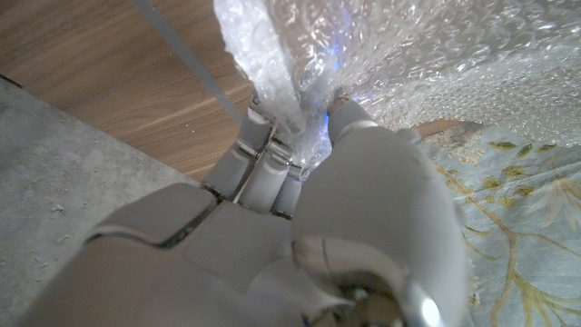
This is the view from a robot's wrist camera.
Question: What's the depth of the surface at (216, 133) in this frame?
A. 25 cm B. 16 cm C. 67 cm D. 41 cm
Answer: D. 41 cm

Question: Say whether the surface at (60, 236) is located less than 22 cm from the camera that shot this.
A. Yes B. No
Answer: B. No

Question: For this image, determine the depth of the surface at (506, 246).
A. 27 cm B. 42 cm
Answer: B. 42 cm

Question: What's the camera depth reading for the surface at (158, 183)?
A. 117 cm B. 45 cm C. 73 cm
Answer: B. 45 cm

Question: Taking depth into account, what's the distance between the surface at (158, 183) and the surface at (506, 246)?
A. 75 cm B. 118 cm
Answer: A. 75 cm

